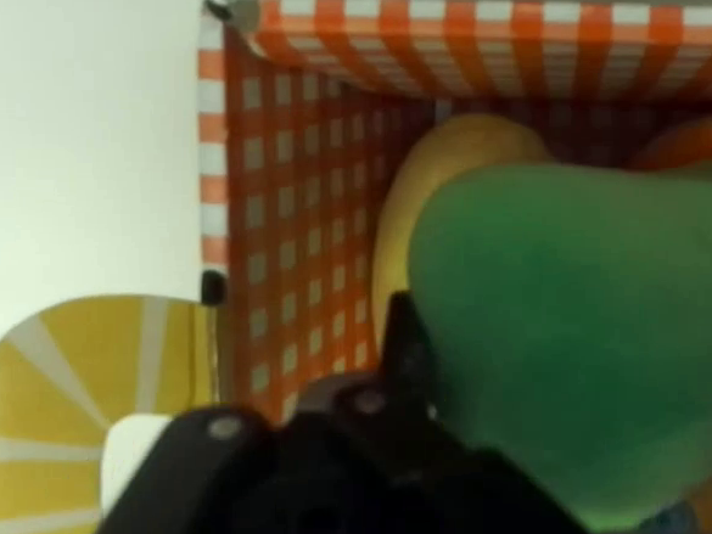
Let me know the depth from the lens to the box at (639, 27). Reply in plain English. Roughly 5.0 inches from the viewpoint.
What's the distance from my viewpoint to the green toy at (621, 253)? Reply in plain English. 5.4 inches.
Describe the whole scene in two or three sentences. A dark gripper reaches over an open container with an orange and white checked pattern, which sits on a pale surface. Inside or just above the container is a smooth, rounded green object, with yellowish and orange objects partly hidden behind it. At the lower left is a rounded yellow shape with pale lines spreading out like a citrus slice.
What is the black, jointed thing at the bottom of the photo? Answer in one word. Gripper
